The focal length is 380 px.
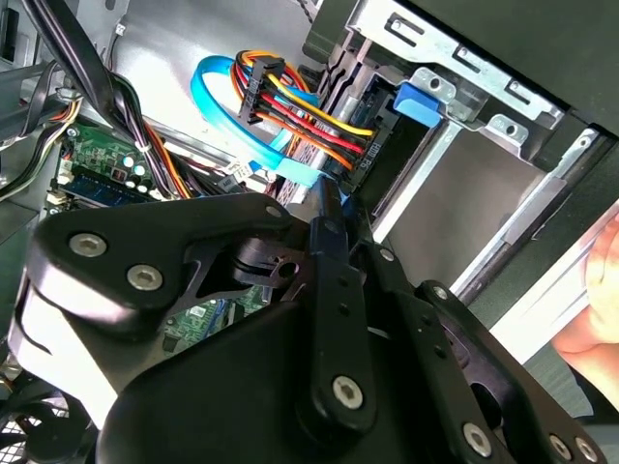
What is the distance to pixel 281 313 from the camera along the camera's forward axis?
0.086 meters

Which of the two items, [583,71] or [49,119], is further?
[49,119]

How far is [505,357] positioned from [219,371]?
76mm

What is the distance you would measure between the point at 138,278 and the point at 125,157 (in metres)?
0.248

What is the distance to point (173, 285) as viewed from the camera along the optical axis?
0.234ft

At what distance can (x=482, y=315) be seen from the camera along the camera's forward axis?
170 millimetres

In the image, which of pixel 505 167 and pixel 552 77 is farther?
pixel 505 167

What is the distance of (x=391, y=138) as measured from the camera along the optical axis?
149mm

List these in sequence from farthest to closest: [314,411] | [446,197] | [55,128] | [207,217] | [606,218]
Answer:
1. [606,218]
2. [55,128]
3. [446,197]
4. [207,217]
5. [314,411]

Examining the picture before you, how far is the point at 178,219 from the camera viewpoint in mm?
87

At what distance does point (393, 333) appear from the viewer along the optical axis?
9.3 cm

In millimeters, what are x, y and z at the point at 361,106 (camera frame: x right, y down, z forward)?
(21, -48, 150)

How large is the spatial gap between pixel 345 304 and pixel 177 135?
255 mm

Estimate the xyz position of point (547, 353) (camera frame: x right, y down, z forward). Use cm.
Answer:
(100.4, 51.9, 158.8)

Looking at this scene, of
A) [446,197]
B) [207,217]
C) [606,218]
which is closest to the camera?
[207,217]

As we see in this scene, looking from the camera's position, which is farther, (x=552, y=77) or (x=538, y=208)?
(x=538, y=208)

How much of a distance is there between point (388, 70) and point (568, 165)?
77 millimetres

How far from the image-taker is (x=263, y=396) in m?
0.066

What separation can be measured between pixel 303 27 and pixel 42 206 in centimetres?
25.6

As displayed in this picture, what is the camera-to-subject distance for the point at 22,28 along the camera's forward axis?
0.802 feet

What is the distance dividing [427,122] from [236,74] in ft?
0.250

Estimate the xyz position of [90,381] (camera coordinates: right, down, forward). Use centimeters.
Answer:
(-3.7, 2.6, 6.5)

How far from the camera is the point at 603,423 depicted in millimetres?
704
